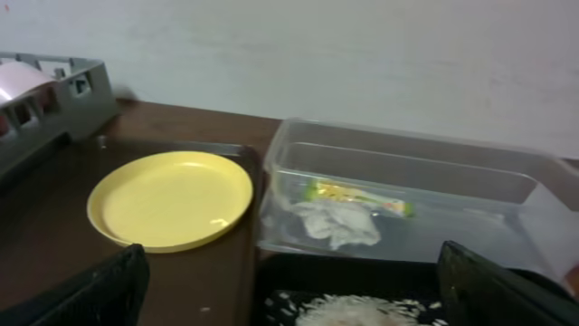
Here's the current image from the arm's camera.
Should the TCP slide left or right to align with the black tray seen at (52,245)?
Options: right | left
Answer: left
How far does the arm still need to advance before the fingertips are even with the black tray seen at (52,245)?
Options: 39 millimetres | 79 millimetres | 19 millimetres | 160 millimetres
Answer: 160 millimetres
Lateral offset, tool tip to the yellow plate seen at (172,199)?
Options: 145 millimetres left | 145 millimetres right
Answer: 145 millimetres left
Advance the TCP 600 millimetres along its approach direction: would it remain short of the yellow plate seen at (172,199)?
Options: No | Yes
Answer: No
